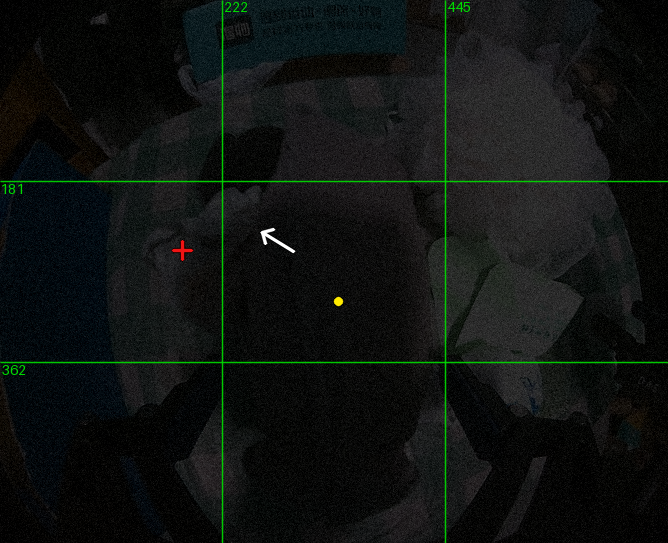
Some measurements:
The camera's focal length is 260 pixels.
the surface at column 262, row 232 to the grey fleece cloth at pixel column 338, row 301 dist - 1.7 inches
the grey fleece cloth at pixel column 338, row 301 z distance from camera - 4.2 inches
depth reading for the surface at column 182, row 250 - 4.0 inches
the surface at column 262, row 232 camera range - 4.2 inches
